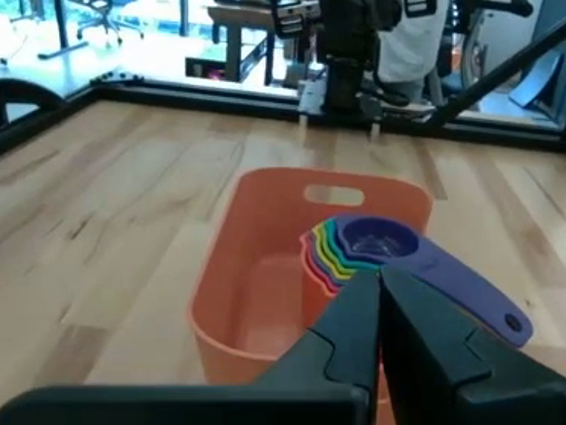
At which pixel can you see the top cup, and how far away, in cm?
(377, 242), 30.3 cm

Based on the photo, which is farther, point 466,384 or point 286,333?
point 286,333

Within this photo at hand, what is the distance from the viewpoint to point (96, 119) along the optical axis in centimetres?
73.1

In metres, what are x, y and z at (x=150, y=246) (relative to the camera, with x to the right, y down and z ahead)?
(-0.109, 0.028, 0.423)

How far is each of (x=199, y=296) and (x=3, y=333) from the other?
160 millimetres

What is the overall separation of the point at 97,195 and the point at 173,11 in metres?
4.267

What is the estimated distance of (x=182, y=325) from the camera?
0.336m

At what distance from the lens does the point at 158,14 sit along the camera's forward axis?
436.6cm

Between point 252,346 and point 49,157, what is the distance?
15.68 inches

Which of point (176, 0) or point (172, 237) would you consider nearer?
point (172, 237)

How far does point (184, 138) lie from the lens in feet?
2.207

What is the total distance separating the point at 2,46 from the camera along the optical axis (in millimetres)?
4325

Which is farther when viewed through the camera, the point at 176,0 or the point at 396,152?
the point at 176,0

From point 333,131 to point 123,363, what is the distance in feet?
1.705

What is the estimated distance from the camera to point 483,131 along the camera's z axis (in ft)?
2.422

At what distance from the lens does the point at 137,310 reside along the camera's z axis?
1.147 ft

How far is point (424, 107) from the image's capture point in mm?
811

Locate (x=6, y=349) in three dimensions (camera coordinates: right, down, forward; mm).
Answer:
(-165, 82, 313)
